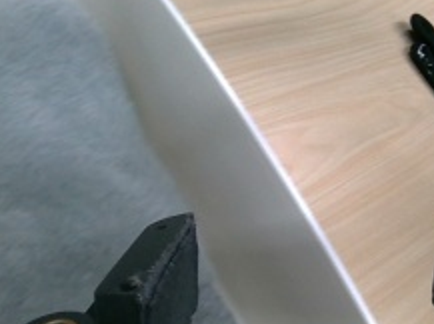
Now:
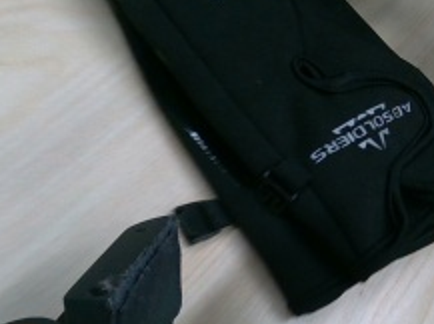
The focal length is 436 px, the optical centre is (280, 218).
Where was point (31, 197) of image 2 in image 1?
[415, 159]
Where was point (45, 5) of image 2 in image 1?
[413, 86]
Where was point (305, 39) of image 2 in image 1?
out of view
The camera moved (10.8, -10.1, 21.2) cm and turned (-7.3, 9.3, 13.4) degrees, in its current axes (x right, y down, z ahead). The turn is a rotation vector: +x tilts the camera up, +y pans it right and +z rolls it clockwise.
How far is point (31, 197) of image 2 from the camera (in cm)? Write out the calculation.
In image 1: (415, 159)
Lens distortion: small
With the camera's turn undone = (415, 159) rotated by (7.3, -9.3, -13.4) degrees = (320, 83)
Shift in x = 320 - 31 = 289 px
Pixels from centre = 320 - 280 = 40 px
Depth = (focal length * move right - pixels from centre * move ahead) / shift = (436 * 10.8 - 40 * 21.2) / 289 = (4708.8 - 848) / 289 = 3860.8 / 289 = 13.4 cm
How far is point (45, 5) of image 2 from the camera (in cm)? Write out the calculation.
In image 1: (413, 86)
Lens distortion: small
With the camera's turn undone = (413, 86) rotated by (7.3, -9.3, -13.4) degrees = (303, 8)
Shift in x = 303 - 45 = 258 px
Pixels from centre = 303 - 280 = 23 px
Depth = (focal length * move right - pixels from centre * move ahead) / shift = (436 * 10.8 - 23 * 21.2) / 258 = (4708.8 - 487.6) / 258 = 4221.2 / 258 = 16.4 cm
